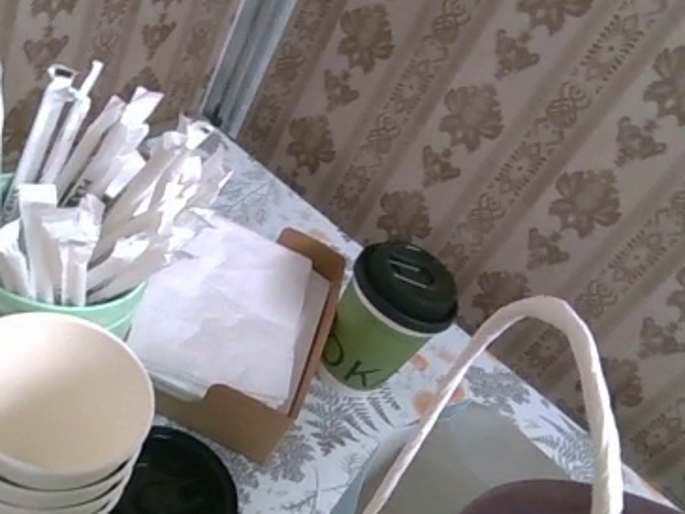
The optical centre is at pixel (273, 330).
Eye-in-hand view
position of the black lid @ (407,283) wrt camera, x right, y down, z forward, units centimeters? (10.0, -3.5, 54.9)
